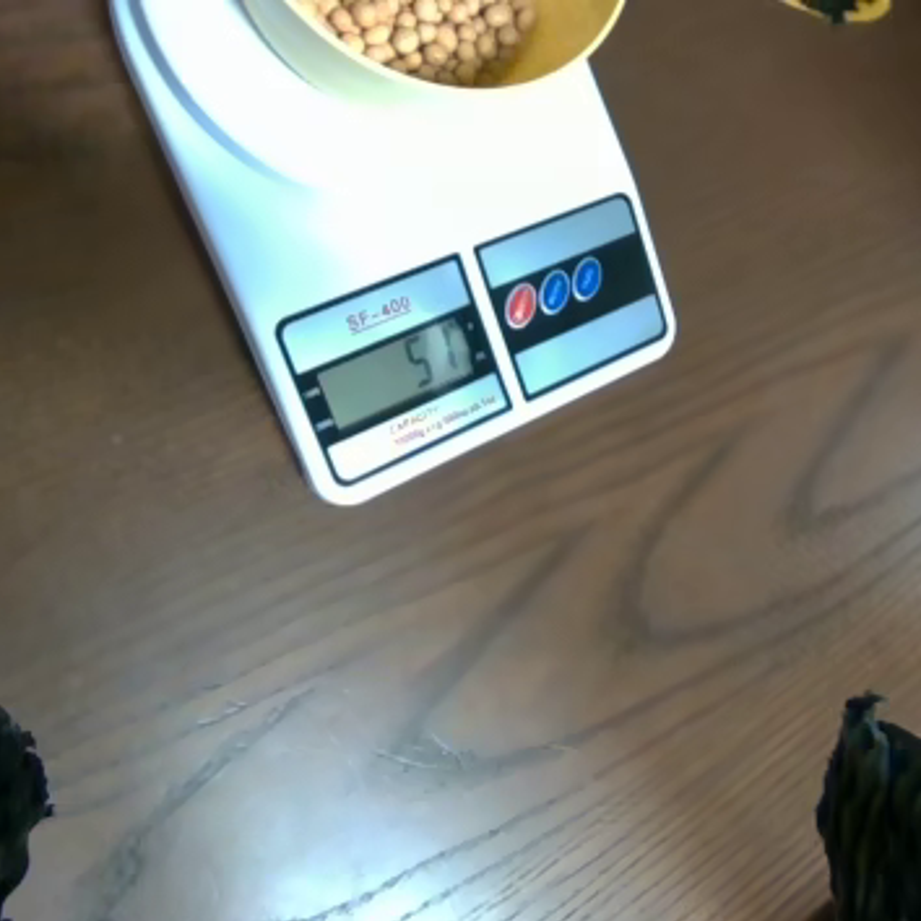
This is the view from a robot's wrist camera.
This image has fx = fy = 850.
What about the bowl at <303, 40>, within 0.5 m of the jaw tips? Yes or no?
Yes.
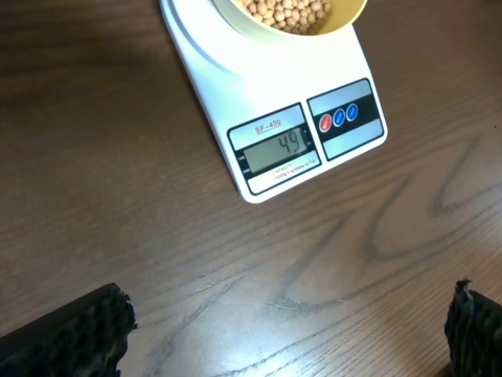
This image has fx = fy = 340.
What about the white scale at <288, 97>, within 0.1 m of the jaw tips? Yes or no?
No.
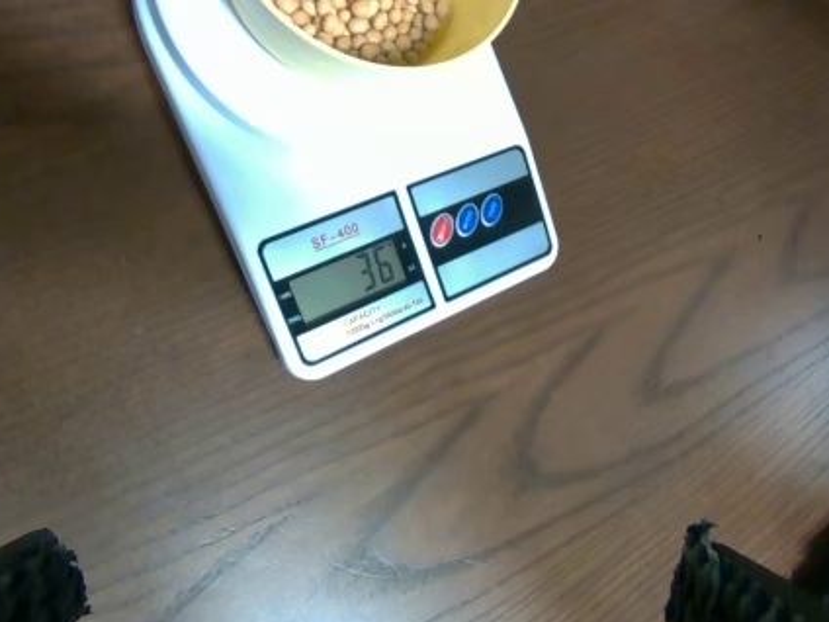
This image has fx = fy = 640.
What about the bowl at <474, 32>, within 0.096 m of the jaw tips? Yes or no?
No.
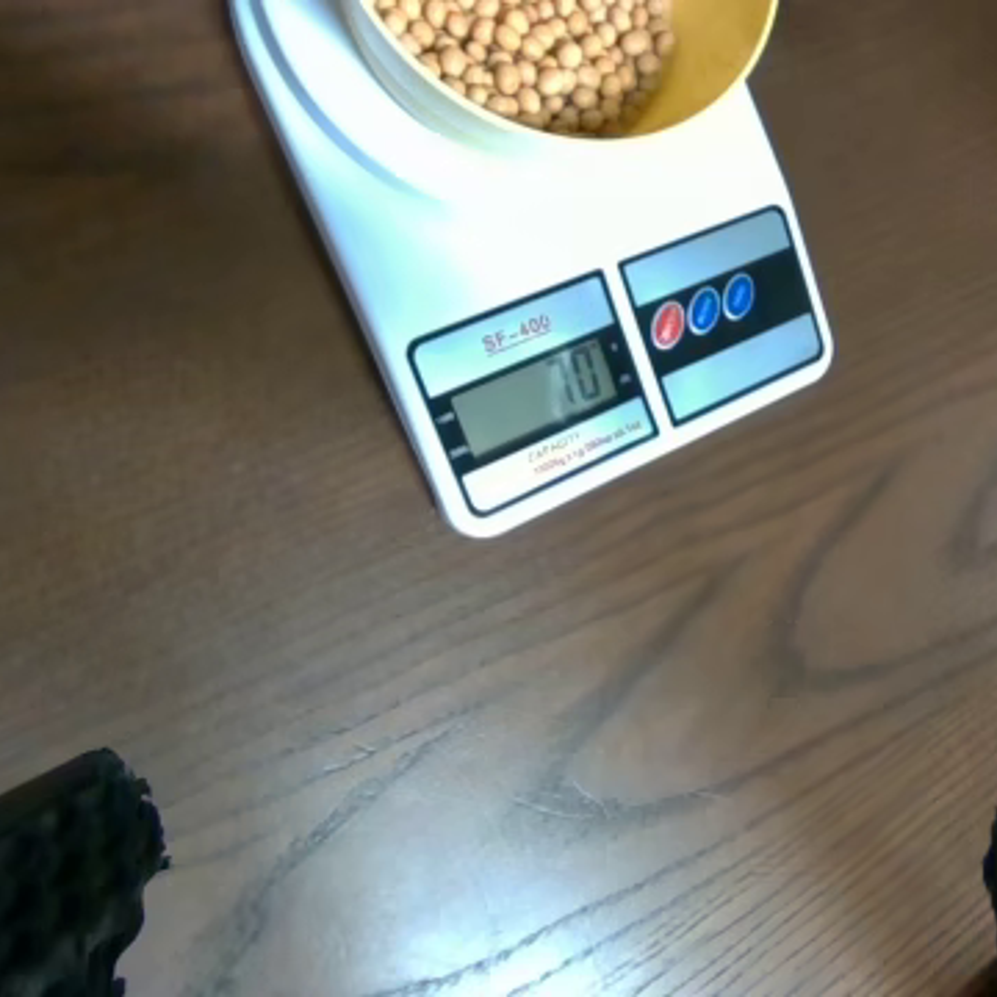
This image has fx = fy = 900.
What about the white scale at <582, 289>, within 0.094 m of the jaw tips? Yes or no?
No.
